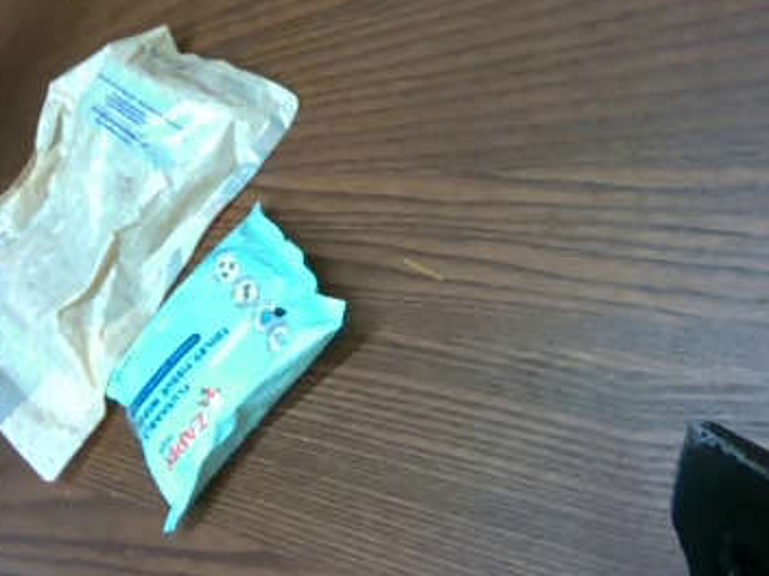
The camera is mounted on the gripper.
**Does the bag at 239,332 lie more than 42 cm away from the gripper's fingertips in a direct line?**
nope

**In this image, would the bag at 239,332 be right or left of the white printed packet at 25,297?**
right

